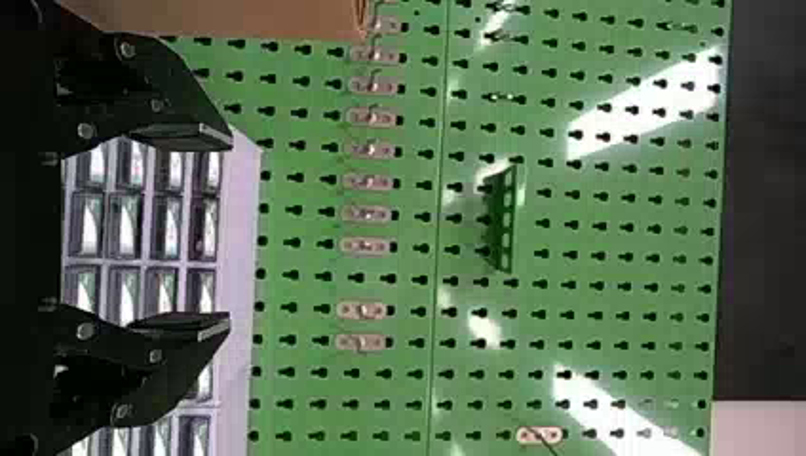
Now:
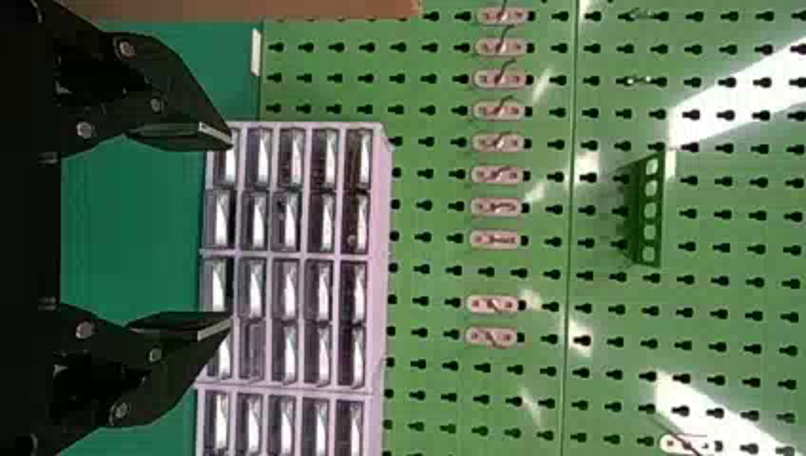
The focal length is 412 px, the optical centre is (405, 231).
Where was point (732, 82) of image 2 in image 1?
[581, 105]
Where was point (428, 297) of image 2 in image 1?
[297, 304]
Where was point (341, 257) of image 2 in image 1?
[187, 264]
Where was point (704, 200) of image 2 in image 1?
[556, 211]
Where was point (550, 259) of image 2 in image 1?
[418, 265]
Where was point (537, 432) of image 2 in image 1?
[404, 434]
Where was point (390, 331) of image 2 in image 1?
[256, 339]
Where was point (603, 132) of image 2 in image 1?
[469, 143]
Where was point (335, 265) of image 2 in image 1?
[181, 272]
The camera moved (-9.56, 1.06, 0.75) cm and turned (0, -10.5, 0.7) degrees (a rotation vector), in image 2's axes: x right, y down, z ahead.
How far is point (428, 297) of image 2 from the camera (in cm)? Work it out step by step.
Match in image 1: (297, 304)
Lens distortion: small
With the camera's turn undone = (297, 304) rotated by (0, 10.5, -0.7) degrees = (376, 303)
Parallax in x = 376 - 428 = -52 px
Pixels from centre = 376 - 405 = -29 px
Depth = (focal length × move right - pixels from centre × move ahead) / parallax = (412 × (-9.56) - (-29) × 0.75) / (-52) = (-3938.72 - (-21.75)) / (-52) = -3916.97 / (-52) = 75.3 cm
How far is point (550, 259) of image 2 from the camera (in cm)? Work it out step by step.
Match in image 1: (418, 265)
Lens distortion: small
With the camera's turn undone = (418, 265) rotated by (0, 10.5, -0.7) degrees = (495, 265)
Parallax in x = 495 - 550 = -55 px
Pixels from centre = 495 - 405 = 90 px
Depth = (focal length × move right - pixels from centre × move ahead) / parallax = (412 × (-9.56) - 90 × 0.75) / (-55) = (-3938.72 - 67.5) / (-55) = -4006.22 / (-55) = 72.8 cm
